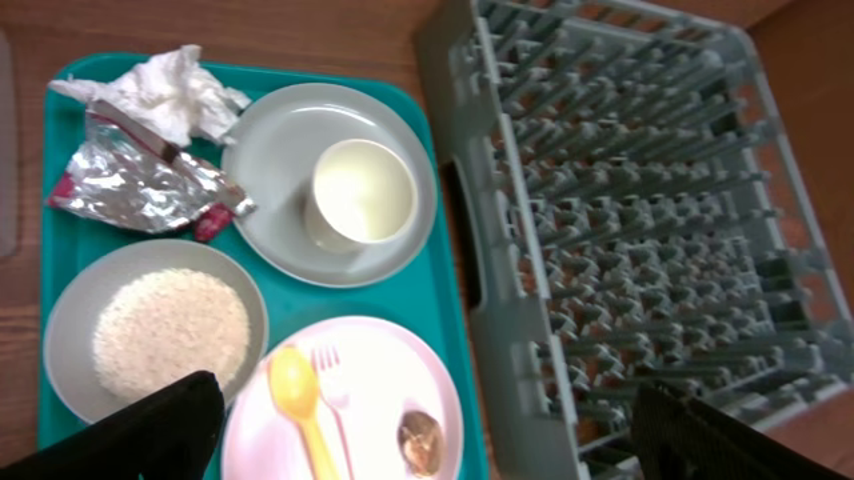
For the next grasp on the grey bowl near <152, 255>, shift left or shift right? left
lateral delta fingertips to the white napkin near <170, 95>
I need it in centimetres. left 19.0 centimetres
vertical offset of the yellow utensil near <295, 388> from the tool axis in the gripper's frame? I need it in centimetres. down 17.3 centimetres
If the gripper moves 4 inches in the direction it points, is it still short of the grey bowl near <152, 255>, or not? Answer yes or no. yes
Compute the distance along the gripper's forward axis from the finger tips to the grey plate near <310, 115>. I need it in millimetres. 336 millimetres
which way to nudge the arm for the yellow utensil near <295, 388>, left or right left
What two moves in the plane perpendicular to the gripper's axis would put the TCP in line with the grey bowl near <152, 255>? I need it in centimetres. left 18.6 centimetres and down 6.4 centimetres
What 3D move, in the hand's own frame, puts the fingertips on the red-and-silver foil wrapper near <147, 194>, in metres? left 0.192 metres, down 0.029 metres and forward 0.208 metres
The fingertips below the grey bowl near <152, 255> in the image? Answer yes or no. yes
